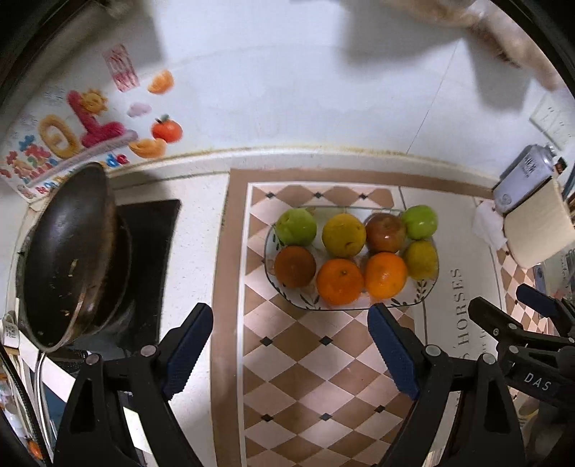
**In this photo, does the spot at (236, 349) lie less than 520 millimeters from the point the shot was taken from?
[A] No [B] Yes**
[B]

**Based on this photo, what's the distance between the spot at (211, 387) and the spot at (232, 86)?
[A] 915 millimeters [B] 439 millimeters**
[B]

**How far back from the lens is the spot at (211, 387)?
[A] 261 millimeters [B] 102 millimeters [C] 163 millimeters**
[A]

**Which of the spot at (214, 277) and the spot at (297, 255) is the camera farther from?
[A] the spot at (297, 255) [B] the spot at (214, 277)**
[B]

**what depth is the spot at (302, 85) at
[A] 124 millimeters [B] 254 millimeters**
[B]

